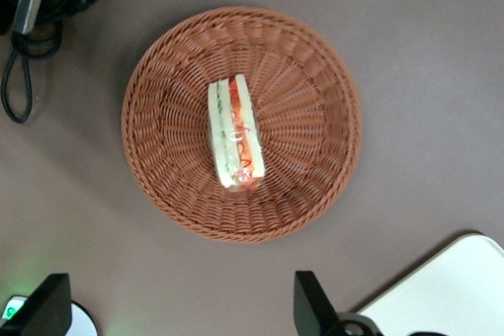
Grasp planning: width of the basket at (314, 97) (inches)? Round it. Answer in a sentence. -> From the image, the width of the basket at (314, 97) is estimated at 11 inches.
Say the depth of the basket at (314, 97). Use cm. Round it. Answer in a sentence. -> Along the camera's viewing axis, the basket at (314, 97) is 49 centimetres out.
